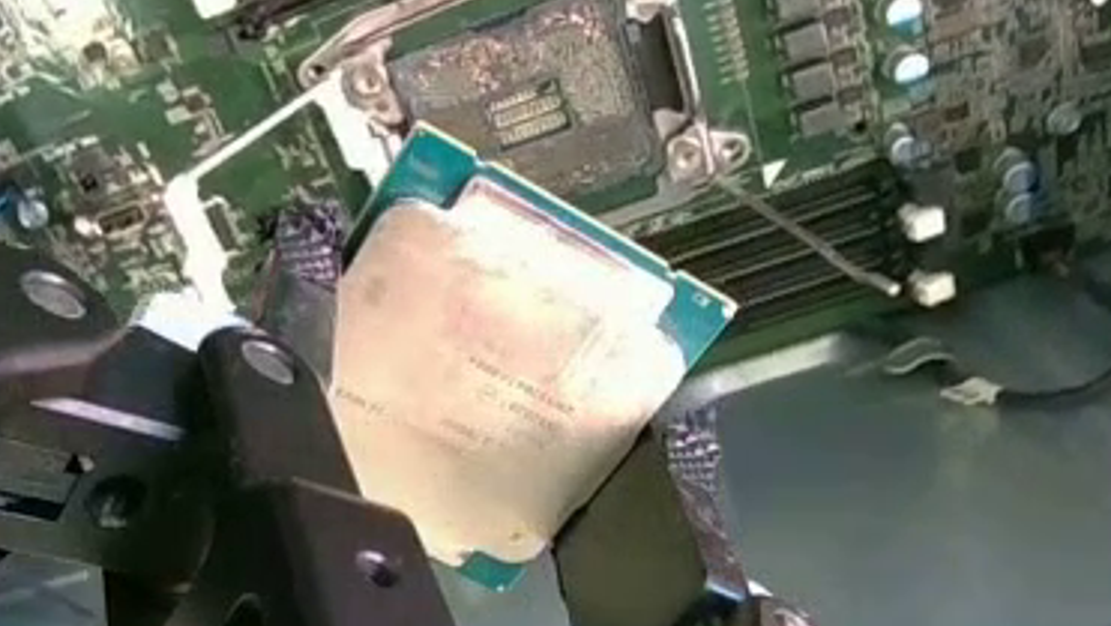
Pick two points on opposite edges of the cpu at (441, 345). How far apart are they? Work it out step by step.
Real size ≈ 4.2 cm
Edges: (337, 285), (625, 452)
Apparent size = √((625 − 337)² + (452 − 285)²) = 333 px
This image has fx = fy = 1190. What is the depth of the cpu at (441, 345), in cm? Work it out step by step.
Depth = focal length × real size ÷ apparent size = 1190 × 4.2 ÷ 333 = 15.0 cm
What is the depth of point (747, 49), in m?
0.29
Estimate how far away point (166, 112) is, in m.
0.31
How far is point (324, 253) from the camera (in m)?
0.14
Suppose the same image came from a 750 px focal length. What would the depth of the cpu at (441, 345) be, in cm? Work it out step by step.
Depth = focal length × real size ÷ apparent size = 750 × 4.2 ÷ 333 = 9.5 cm
